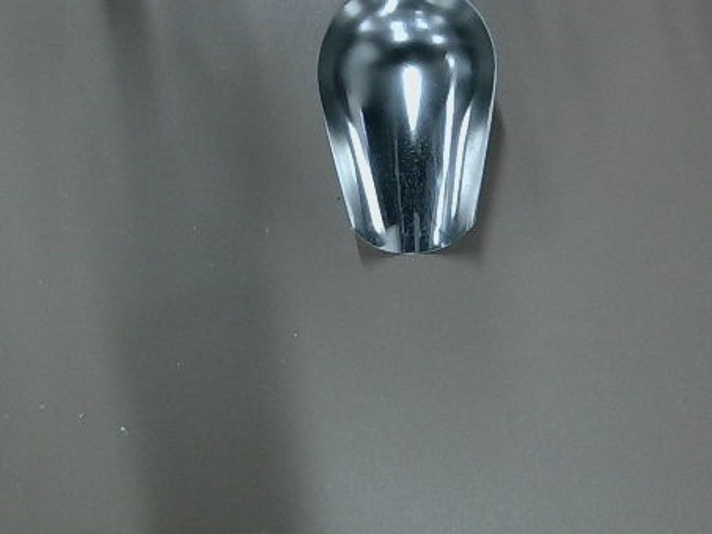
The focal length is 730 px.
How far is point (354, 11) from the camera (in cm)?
39.1
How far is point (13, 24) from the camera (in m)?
0.453
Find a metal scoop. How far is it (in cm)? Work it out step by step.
Pixel: (406, 68)
Endpoints: (319, 56), (494, 56)
Size in pixels = 494 - 319 = 175 px
Actual size ≈ 9.4 cm
Depth = focal length * actual size / size in pixels = 730 * 9.4 / 175 = 39.2 cm
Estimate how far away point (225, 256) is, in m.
0.428
